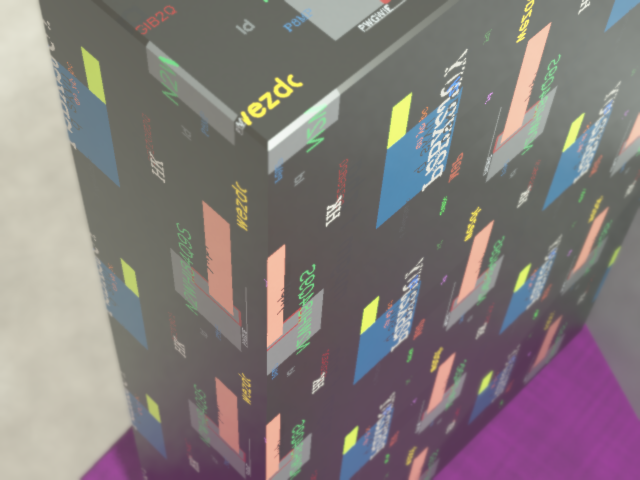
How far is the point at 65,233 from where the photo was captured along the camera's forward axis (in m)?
1.57

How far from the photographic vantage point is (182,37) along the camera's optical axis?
19.5cm

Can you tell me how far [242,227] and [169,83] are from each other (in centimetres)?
2.8

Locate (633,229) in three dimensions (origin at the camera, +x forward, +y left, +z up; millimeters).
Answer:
(441, -108, 4)

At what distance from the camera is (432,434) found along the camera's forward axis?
1.355 feet

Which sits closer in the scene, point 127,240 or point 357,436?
point 127,240

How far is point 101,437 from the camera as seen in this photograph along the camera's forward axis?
56.65 inches

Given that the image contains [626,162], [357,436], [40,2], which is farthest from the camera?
[626,162]

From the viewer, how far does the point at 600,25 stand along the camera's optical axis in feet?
0.87

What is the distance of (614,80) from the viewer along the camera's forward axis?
30.1 cm

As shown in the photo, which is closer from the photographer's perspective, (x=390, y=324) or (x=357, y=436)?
(x=390, y=324)

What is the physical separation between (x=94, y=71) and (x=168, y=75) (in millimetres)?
27

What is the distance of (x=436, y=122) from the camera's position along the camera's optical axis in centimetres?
23.0

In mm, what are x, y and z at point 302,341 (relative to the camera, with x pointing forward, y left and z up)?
(253, 3, -20)

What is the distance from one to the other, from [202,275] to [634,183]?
195mm

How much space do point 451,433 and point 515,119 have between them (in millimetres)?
196

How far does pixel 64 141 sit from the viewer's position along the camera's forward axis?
1646mm

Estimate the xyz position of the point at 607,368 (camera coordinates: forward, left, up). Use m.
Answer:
(0.494, -0.111, -0.050)

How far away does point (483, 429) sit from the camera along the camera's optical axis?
18.87 inches

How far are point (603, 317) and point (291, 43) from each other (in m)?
0.32

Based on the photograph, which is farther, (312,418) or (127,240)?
(312,418)

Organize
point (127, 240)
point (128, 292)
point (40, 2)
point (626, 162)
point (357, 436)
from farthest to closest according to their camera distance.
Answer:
1. point (626, 162)
2. point (357, 436)
3. point (128, 292)
4. point (127, 240)
5. point (40, 2)

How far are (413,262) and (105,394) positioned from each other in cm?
123.3
